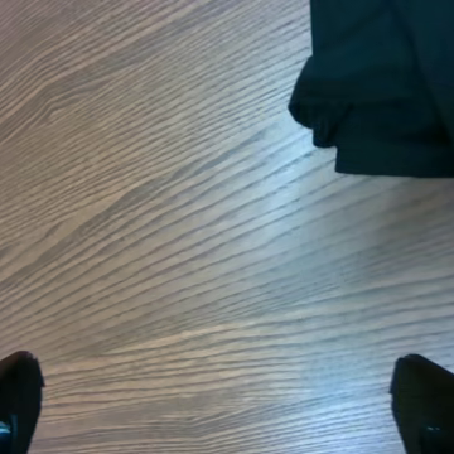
Is the T-shirt located at x=448, y=88 left or right of the gripper, and by how much? Round it.
Answer:
Around 4 in right.
For pointing straight at the T-shirt located at x=448, y=88, is the needed shift up or down in the camera frame?
Answer:
Shift up, then it points at the T-shirt located at x=448, y=88.
Tell me the distance between the camera and the T-shirt located at x=448, y=88. Round it.
Answer:
About 8 in from the camera.
